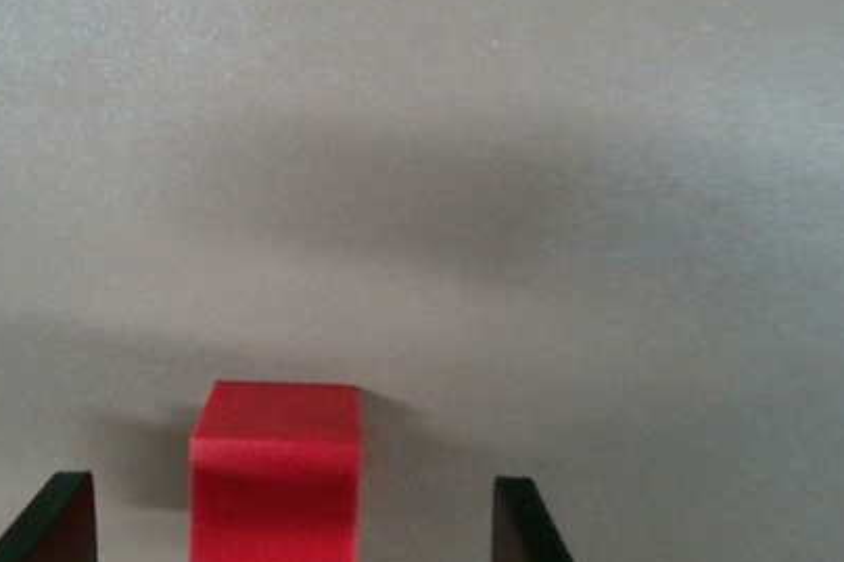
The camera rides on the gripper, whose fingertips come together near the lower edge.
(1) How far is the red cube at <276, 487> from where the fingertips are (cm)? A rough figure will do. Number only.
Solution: 2
